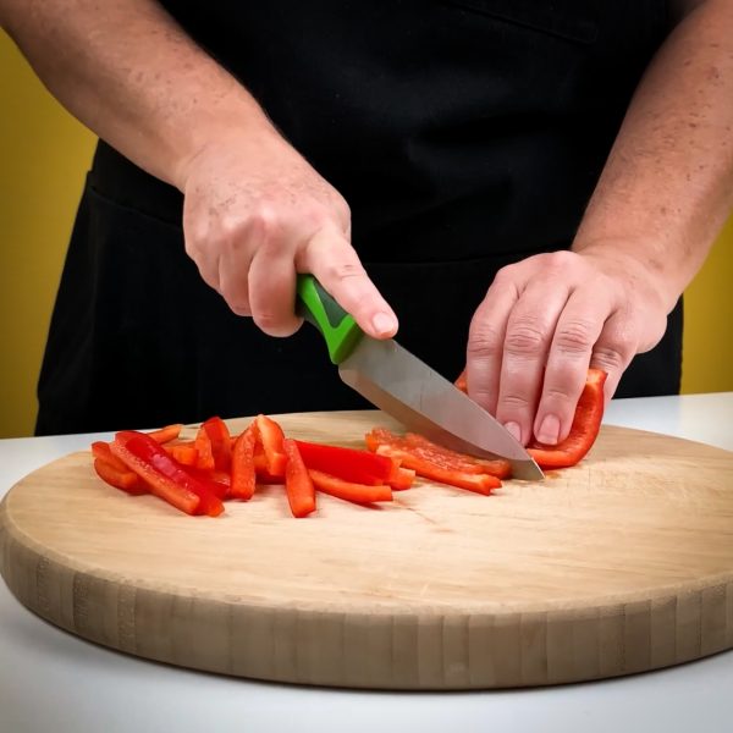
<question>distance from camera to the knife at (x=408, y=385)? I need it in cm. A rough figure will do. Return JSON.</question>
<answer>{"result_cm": 95}</answer>
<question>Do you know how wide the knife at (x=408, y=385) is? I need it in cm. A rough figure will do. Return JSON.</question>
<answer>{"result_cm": 3}</answer>
